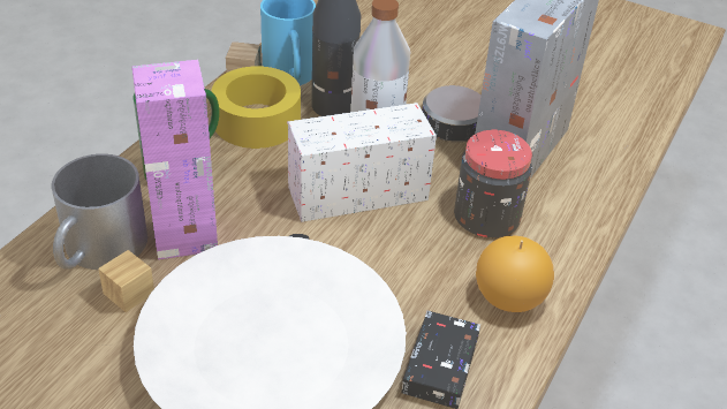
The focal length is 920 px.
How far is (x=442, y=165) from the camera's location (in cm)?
113.6

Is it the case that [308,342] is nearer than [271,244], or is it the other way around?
[308,342]

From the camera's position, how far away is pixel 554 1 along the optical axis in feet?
3.293

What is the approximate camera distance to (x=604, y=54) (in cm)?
134.3

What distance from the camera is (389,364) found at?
87.6 centimetres

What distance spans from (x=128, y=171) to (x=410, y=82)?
44.6 cm

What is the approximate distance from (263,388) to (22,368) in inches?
9.14

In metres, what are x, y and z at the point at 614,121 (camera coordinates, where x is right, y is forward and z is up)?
(0.334, 1.220, 0.111)

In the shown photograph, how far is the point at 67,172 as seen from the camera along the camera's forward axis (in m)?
0.972

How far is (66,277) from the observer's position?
96.9 cm

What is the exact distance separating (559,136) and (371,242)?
309 millimetres

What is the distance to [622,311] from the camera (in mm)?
2089

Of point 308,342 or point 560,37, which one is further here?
point 560,37

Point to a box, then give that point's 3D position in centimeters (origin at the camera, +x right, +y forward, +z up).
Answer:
(539, 59), at (18.6, 96.3, 15.3)

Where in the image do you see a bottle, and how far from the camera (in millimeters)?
(380, 61), 1037 millimeters

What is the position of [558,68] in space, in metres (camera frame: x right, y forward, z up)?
(0.220, 1.032, 0.153)

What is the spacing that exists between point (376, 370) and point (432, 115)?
1.300ft

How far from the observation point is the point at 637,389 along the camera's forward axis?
192.8 cm
